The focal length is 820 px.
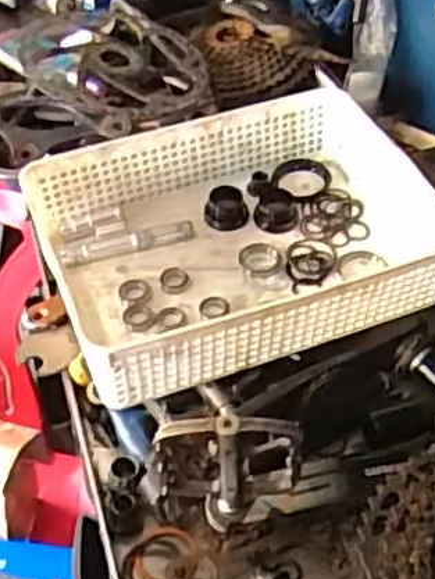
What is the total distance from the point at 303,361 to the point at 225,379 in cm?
7.4

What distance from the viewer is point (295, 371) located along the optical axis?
2.249 ft

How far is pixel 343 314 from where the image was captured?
0.659 metres

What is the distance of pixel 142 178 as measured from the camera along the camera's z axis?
0.793 meters

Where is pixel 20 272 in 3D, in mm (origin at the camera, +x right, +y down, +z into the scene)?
(-252, -23, 1055)

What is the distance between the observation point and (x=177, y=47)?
0.891m

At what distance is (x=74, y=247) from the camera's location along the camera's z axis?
2.516ft

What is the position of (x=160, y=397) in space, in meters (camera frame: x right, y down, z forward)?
(-0.045, 0.086, 0.660)

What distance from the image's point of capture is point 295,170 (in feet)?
2.752

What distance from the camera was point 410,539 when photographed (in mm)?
586

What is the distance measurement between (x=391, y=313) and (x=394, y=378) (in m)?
0.059

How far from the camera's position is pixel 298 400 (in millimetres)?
657

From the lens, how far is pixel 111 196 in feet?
2.606

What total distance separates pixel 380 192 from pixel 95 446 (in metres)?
0.369

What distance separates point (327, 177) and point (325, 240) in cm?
8.5

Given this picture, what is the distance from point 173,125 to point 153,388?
265mm

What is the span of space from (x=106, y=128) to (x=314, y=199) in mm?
219

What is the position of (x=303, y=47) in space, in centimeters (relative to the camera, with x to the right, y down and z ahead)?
(9.0, -25.3, 83.5)
